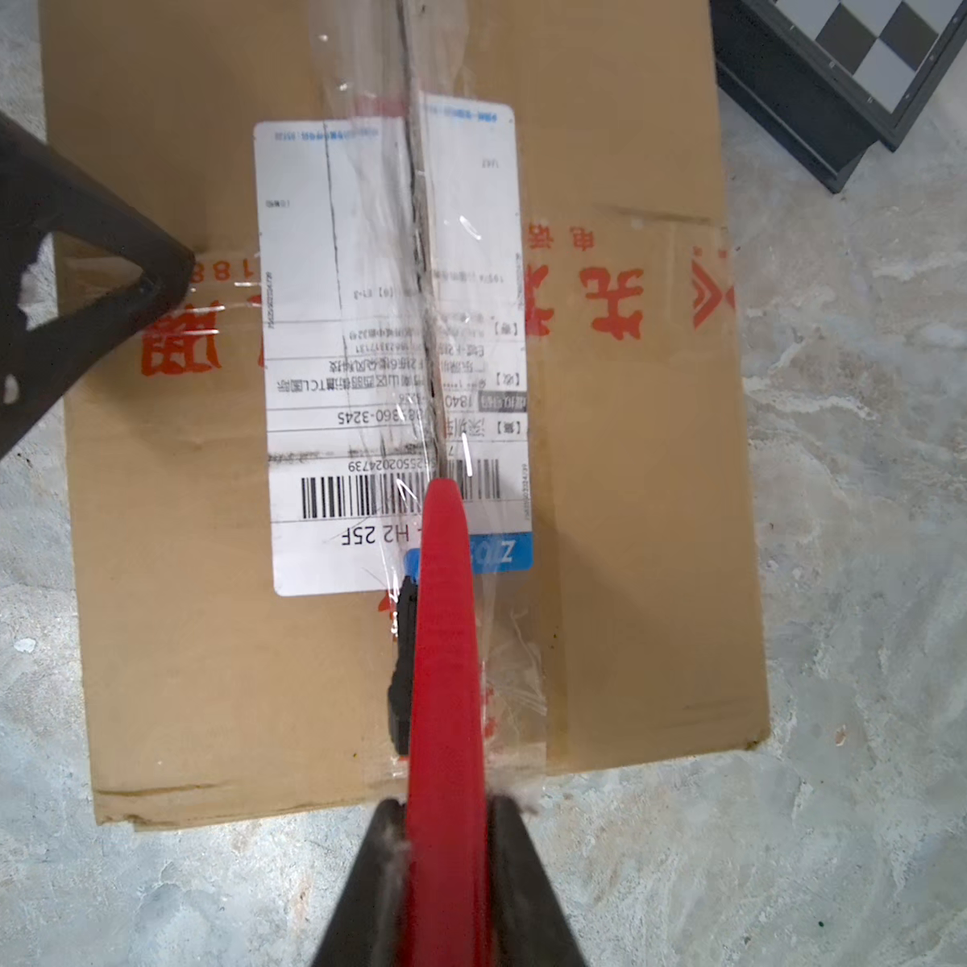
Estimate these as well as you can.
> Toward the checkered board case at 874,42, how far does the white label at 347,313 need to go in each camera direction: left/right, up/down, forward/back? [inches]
right by 10.2, up by 7.3, forward by 5.3
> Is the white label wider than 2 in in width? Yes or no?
Yes.
